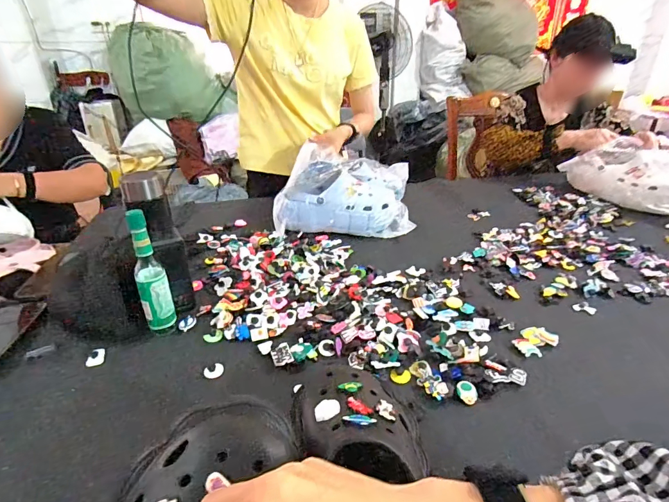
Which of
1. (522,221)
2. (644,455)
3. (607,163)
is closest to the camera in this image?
(644,455)

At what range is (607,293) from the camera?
0.649 meters

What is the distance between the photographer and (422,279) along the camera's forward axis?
703 mm

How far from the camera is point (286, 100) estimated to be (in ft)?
3.304

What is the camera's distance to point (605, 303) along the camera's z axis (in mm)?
630

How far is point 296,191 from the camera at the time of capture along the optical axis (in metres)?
0.858

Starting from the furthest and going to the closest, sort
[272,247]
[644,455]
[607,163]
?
1. [607,163]
2. [272,247]
3. [644,455]

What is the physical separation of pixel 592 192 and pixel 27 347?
1.284m

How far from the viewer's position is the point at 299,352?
53.0 cm

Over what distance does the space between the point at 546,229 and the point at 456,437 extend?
0.593 m

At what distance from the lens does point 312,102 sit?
40.81 inches

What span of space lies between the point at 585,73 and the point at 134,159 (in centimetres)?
240.6

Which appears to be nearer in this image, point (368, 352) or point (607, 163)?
point (368, 352)

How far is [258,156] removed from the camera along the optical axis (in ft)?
3.505

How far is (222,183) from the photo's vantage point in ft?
8.368

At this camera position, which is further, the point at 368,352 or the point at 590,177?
the point at 590,177

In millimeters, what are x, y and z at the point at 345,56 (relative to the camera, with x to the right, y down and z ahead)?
(28, -514, 1030)

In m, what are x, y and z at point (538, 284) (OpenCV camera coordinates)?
(0.354, 0.057, 0.679)

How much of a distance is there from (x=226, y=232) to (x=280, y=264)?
9.19 inches

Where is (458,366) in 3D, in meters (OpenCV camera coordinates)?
(0.161, 0.150, 0.506)

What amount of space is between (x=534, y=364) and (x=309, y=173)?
1.918ft

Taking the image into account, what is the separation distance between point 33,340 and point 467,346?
0.613 metres

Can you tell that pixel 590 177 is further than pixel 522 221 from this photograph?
Yes
